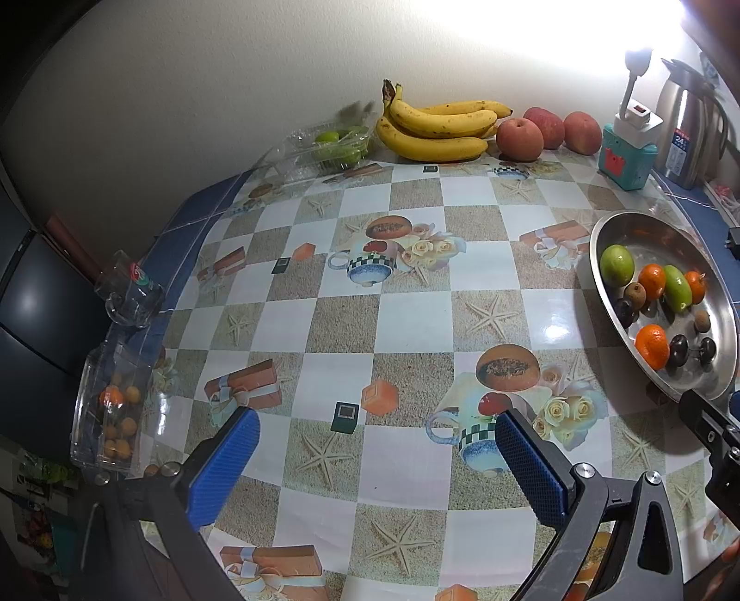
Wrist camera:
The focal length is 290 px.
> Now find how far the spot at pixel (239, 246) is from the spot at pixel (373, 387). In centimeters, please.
about 29.7 cm
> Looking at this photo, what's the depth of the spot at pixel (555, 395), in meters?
about 0.185 m
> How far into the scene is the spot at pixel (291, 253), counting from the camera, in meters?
about 0.335 m
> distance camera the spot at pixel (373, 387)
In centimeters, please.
about 22.5 cm
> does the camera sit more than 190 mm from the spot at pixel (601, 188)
yes
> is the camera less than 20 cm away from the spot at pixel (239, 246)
no
